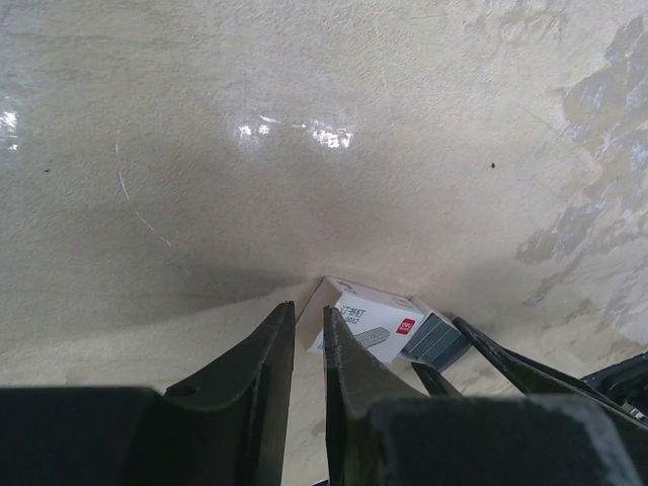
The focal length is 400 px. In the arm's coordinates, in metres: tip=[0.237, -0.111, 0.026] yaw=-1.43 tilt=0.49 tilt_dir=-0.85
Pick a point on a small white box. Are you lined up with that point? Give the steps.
Small white box: pixel (383, 319)
Going straight down, the gripper lands at: (292, 284)
Error right in the picture: about 0.037 m
Error up in the picture: about -0.020 m
Picture right, in the arm's axes = (cos(yaw), sin(yaw)) = (cos(-1.43), sin(-1.43)) = (0.140, -0.990)
Picture up, in the arm's axes = (-sin(yaw), cos(yaw)) = (0.990, 0.140)
Move = error right * picture right + error up * picture up = 0.037 * (0.140, -0.990) + (-0.020) * (0.990, 0.140) = (-0.015, -0.039) m
Target = tip + move = (0.237, -0.111) + (-0.015, -0.039) = (0.222, -0.150) m
Distance to move = sqrt((-0.015)^2 + (-0.039)^2) = 0.042 m
Lined up (within 0.02 m)? 0.042 >= 0.02, so no
